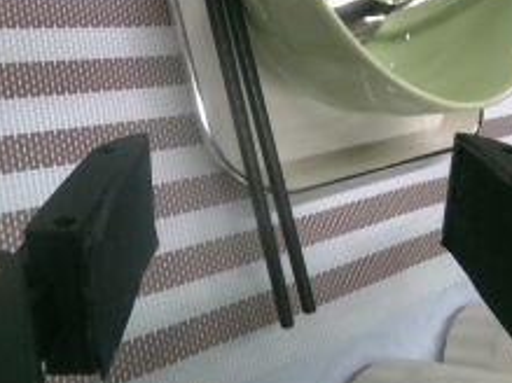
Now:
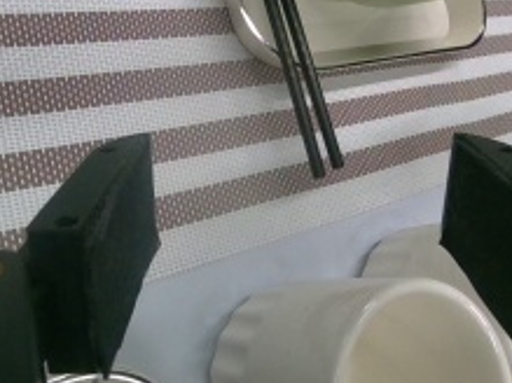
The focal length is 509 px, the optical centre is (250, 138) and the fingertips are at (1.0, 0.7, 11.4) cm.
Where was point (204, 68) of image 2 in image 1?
[165, 189]
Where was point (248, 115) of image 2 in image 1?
[213, 240]
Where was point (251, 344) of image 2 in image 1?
out of view
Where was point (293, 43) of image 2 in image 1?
[263, 163]
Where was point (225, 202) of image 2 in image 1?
[181, 346]
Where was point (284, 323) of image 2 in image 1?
out of view
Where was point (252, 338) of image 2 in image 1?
out of view
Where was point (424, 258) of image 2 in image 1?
out of view
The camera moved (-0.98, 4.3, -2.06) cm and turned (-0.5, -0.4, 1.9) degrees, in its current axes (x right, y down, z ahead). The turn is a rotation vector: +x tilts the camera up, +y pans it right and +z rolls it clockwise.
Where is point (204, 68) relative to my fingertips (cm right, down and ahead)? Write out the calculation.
Same point in image 1: (165, 189)
Lens distortion: small
Corrected for the turn = (165, 189) rotated by (0.5, 0.4, -1.9) degrees = (170, 187)
Disparity in y = 187 − 68 = 119 px
Pixels from centre = 187 − 138 = 49 px
Depth = (focal length × move down − pixels from centre × move ahead) ÷ disparity = (509 × 4.3 − 49 × (-2.06)) ÷ 119 = (2188.7 − (-100.94)) ÷ 119 = 2289.64 ÷ 119 = 19.2 cm
Right of the camera = (x − centre x) × depth ÷ focal length = (204 − 250) × 19.2 ÷ 509 = -1.7 cm
Down from the camera = (y − centre y) × depth ÷ focal length = (68 − 138) × 19.2 ÷ 509 = -2.6 cm
From the fingertips = (right, down, depth) − fingertips = (-1.7, -2.6, 19.2) − (1.0, 0.7, 11.4) = (-2.7, -3.3, 7.8) cm
Between the fingers? no
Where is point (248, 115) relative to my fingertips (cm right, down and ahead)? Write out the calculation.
Same point in image 1: (213, 240)
Lens distortion: small
Corrected for the turn = (213, 240) rotated by (0.5, 0.4, -1.9) degrees = (220, 236)
Disparity in y = 236 − 115 = 121 px
Pixels from centre = 236 − 138 = 98 px
Depth = (focal length × move down − pixels from centre × move ahead) ÷ disparity = (509 × 4.3 − 98 × (-2.06)) ÷ 121 = (2188.7 − (-201.88)) ÷ 121 = 2390.58 ÷ 121 = 19.8 cm
Right of the camera = (x − centre x) × depth ÷ focal length = (248 − 250) × 19.8 ÷ 509 = -0.1 cm
Down from the camera = (y − centre y) × depth ÷ focal length = (115 − 138) × 19.8 ÷ 509 = -0.9 cm
From the fingertips = (right, down, depth) − fingertips = (-0.1, -0.9, 19.8) − (1.0, 0.7, 11.4) = (-1.1, -1.6, 8.4) cm
Between the fingers? no
